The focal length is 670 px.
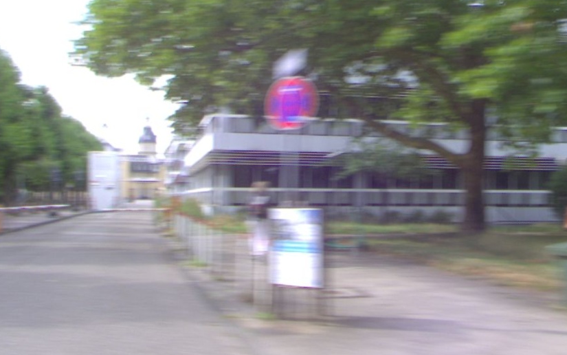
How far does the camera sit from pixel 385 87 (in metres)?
24.8

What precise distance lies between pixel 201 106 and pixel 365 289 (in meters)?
14.3

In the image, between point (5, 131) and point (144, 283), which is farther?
point (5, 131)

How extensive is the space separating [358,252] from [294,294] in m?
8.07

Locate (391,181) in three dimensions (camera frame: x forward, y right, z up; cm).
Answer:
(3695, 600, -25)

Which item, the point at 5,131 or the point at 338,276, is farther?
the point at 5,131

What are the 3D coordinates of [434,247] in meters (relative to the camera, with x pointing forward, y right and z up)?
(18.21, 4.14, -1.84)

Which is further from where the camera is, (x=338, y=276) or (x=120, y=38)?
(x=120, y=38)

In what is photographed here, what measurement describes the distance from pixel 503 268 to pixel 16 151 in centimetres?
3527

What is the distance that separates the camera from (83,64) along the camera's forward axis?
16975 mm

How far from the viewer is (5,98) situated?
3481cm

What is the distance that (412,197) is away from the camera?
3811 cm

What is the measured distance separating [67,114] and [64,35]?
60757 millimetres

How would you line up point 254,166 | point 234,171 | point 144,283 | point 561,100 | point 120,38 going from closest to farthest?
point 561,100
point 144,283
point 120,38
point 254,166
point 234,171

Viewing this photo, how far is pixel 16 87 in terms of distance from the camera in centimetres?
4153

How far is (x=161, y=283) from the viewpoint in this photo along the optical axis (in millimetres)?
11890

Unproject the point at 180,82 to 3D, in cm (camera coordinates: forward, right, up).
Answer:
(2477, -367, 329)

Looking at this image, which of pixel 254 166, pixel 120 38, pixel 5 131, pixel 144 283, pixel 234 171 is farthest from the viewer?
pixel 234 171

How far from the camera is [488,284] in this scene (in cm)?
1078

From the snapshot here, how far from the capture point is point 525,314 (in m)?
7.99

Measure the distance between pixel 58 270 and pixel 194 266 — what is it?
8.71 ft

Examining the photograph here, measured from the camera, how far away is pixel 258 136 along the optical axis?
117 ft

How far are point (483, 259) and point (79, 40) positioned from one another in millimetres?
10892
